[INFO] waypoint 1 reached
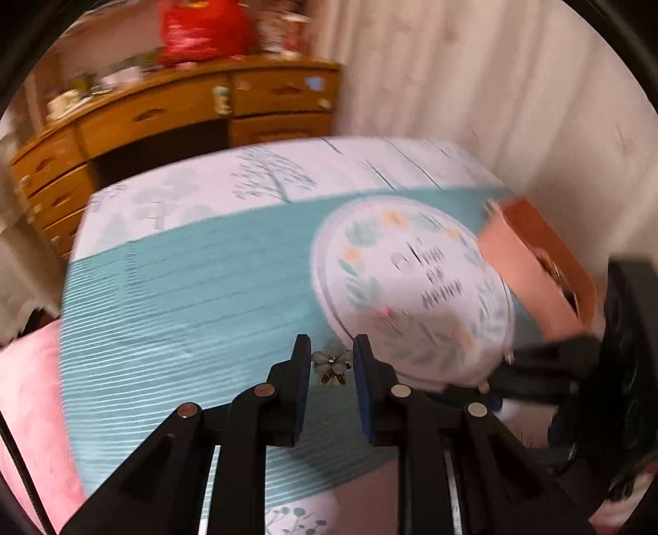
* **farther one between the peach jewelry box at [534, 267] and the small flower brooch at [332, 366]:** the peach jewelry box
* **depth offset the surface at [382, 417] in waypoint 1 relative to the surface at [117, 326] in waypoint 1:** -6.6cm
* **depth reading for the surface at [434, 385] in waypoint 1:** 15.4cm
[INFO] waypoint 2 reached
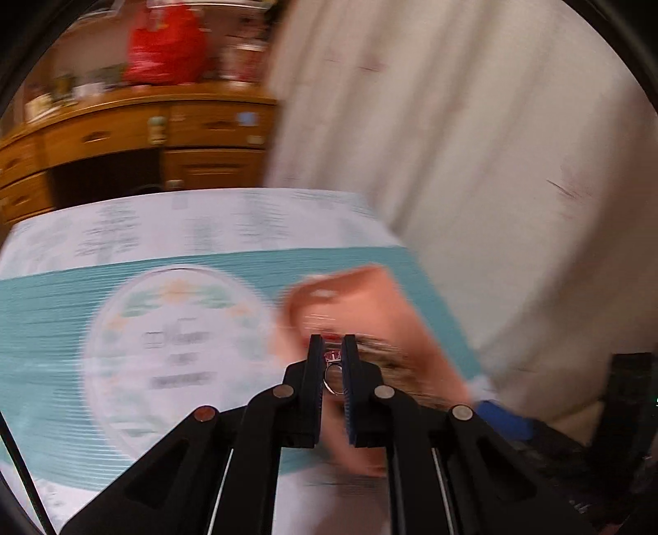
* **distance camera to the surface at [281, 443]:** 6.6cm
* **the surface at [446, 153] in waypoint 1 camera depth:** 39.0cm
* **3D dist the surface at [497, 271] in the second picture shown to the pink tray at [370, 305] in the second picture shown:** 16.4cm
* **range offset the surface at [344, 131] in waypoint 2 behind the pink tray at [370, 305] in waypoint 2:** 17.4cm
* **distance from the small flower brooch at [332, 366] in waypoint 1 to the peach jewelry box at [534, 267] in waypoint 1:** 21.3cm
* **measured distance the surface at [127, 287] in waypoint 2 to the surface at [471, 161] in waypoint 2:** 42.4cm
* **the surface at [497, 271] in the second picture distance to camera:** 25.5cm
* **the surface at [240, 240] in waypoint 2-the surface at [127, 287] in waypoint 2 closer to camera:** the surface at [127, 287] in waypoint 2
